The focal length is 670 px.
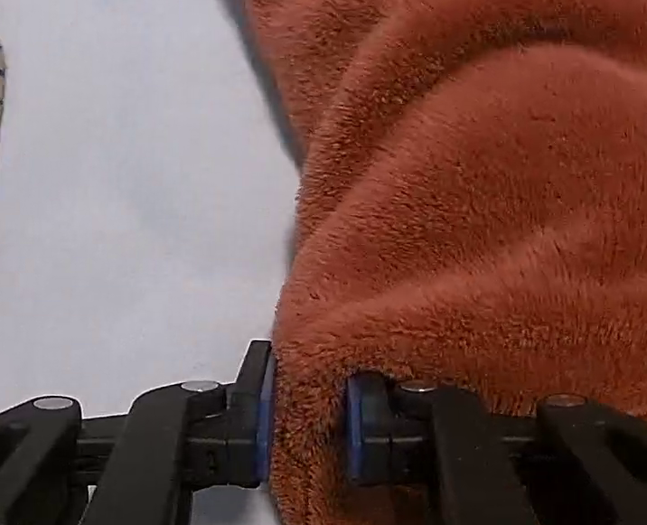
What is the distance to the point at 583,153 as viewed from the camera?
0.494ft

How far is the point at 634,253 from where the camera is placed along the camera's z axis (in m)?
0.147

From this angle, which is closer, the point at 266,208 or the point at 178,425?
the point at 178,425

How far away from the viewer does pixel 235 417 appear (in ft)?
0.348

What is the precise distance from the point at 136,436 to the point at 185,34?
0.163 meters

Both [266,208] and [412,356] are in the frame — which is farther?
[266,208]

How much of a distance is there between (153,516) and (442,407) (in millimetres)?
49

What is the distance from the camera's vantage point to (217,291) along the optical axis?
0.594 ft

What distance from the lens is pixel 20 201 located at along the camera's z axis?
18.1 centimetres

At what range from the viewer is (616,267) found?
0.476 feet

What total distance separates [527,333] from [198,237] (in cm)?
9.5

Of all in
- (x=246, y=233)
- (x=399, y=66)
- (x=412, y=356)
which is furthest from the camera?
(x=246, y=233)

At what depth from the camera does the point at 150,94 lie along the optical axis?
203 millimetres

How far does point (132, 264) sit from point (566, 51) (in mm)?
130

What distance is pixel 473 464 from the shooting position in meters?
0.082

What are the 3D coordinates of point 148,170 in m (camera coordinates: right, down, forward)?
(-0.051, -0.027, 0.192)

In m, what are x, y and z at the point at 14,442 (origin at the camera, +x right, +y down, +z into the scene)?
(-0.044, 0.026, 0.087)

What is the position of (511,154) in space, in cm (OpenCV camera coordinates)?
(4.3, -2.4, 14.9)

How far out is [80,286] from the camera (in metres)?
0.175

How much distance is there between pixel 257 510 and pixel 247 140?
0.108m

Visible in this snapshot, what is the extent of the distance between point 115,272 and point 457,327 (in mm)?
95

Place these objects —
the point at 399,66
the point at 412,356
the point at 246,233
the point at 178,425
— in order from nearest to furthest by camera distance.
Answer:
the point at 178,425
the point at 412,356
the point at 399,66
the point at 246,233

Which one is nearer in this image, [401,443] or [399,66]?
[401,443]
